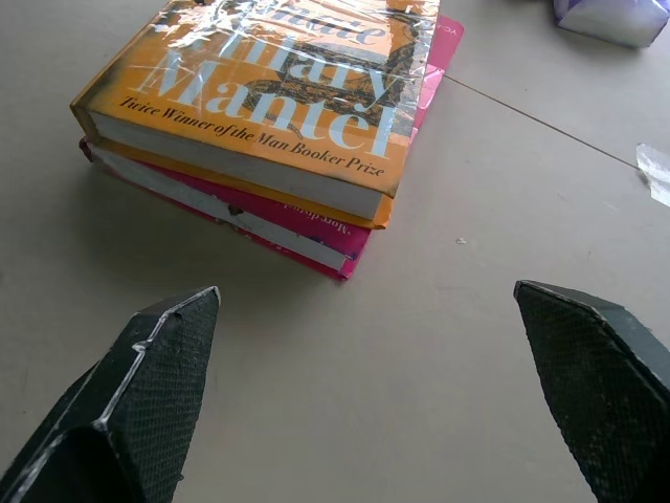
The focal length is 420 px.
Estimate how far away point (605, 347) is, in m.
0.068
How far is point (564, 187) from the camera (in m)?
0.286
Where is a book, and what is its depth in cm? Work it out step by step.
Pixel: (289, 96)
Edge pixels: (131, 41), (415, 115)
Size in the image = sqrt((415 - 131)^2 + (115 - 41)^2) = 293 px
True size: about 15.3 cm
Distance from the camera = focal length * true size / size in the image = 420 * 15.3 / 293 = 21.9 cm
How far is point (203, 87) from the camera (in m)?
0.199
